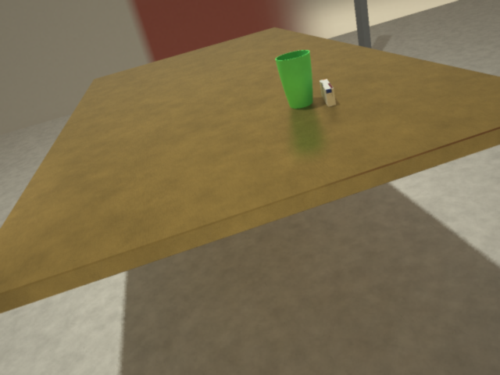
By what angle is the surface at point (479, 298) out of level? 0°
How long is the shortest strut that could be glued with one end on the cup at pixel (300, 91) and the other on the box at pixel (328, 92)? 0.018 m
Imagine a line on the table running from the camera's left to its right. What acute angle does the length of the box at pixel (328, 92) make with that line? 90°
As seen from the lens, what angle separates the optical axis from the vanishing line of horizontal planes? 27°
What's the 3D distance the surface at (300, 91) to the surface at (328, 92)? 0.062 m
